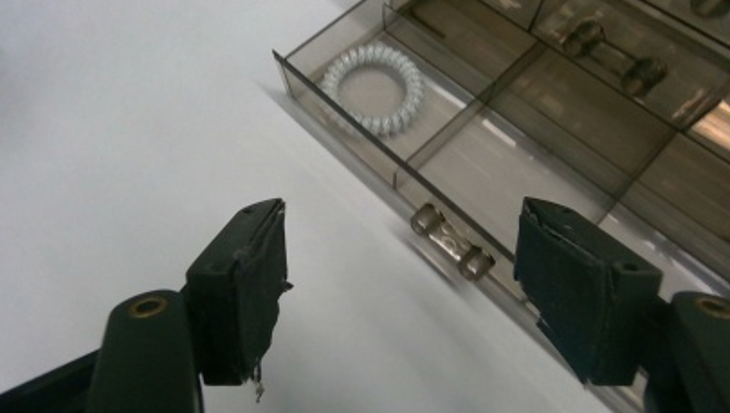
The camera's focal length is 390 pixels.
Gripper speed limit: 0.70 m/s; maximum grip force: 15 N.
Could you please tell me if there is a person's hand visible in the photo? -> No, there is no person's hand visible in the photo.
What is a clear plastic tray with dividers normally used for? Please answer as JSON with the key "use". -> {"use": "storing and sorting small items"}
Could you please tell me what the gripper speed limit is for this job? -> The gripper speed limit for this job is 0.70 m/s.
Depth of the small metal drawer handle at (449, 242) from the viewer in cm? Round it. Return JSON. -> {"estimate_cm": 15}
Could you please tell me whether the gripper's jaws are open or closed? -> The gripper's jaws are open.
